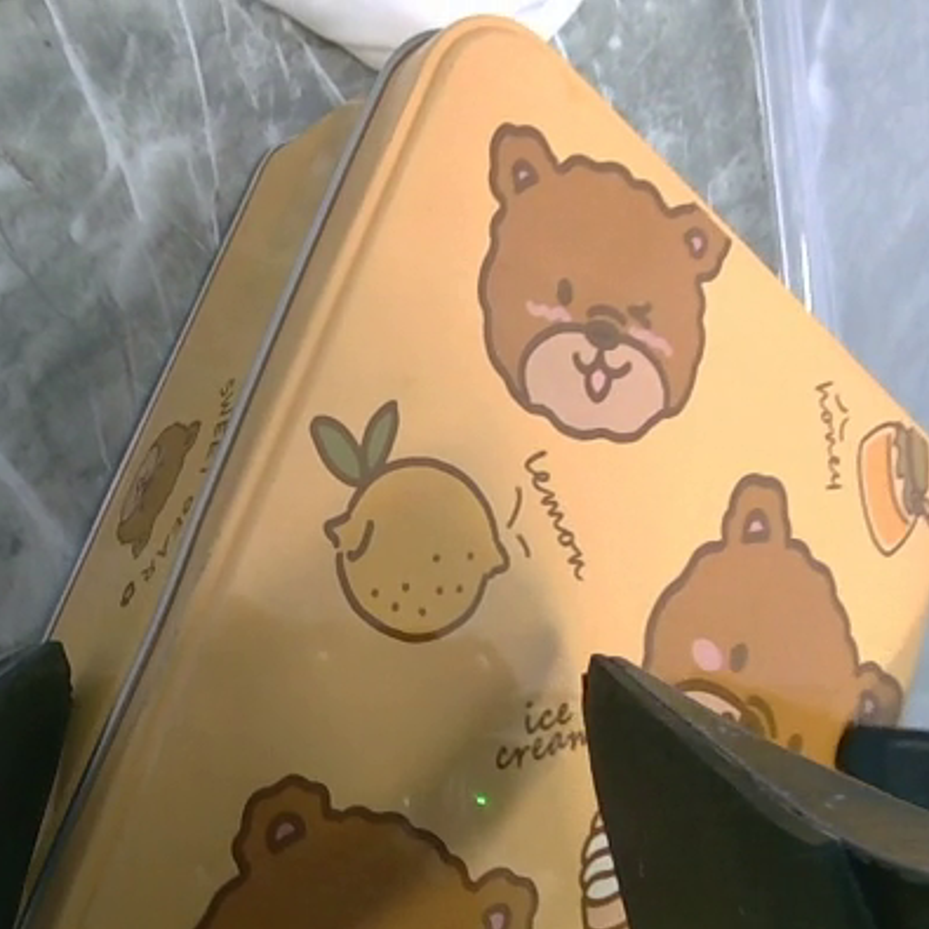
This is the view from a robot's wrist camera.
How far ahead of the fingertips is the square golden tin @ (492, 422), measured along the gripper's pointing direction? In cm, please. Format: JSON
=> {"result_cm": 3.3}
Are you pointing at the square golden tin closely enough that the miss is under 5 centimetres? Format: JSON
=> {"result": true}
